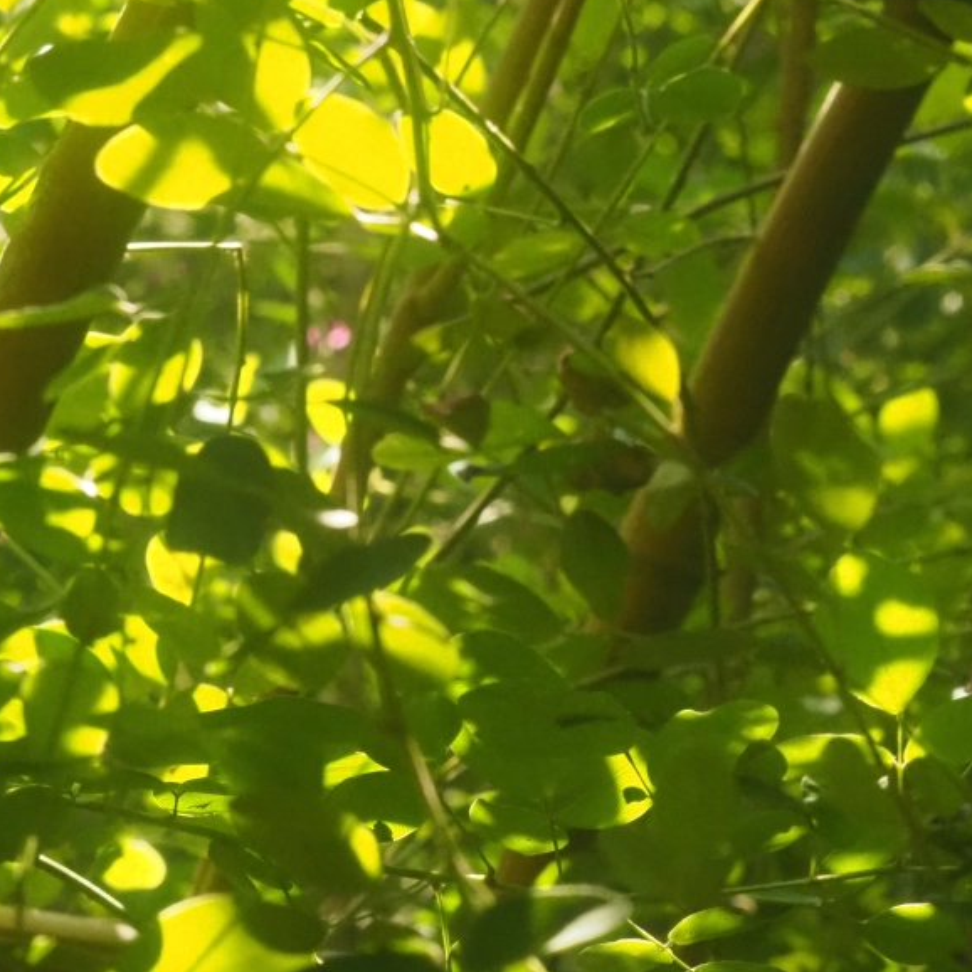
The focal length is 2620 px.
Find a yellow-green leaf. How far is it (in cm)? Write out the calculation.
Pixel: (214, 964)
Endpoints: (158, 956), (310, 966)
Size in the image = sqrt((310 - 158)**2 + (966 - 956)**2) = 152 px
True size ~ 3.1 cm
Distance from the camera = focal length * true size / size in the image = 2620 * 3.1 / 152 = 53.4 cm
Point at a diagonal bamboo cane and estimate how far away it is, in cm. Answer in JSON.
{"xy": [515, 126], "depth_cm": 85.8}
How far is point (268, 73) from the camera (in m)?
0.564
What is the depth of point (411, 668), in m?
0.564
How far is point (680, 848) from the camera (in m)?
0.572
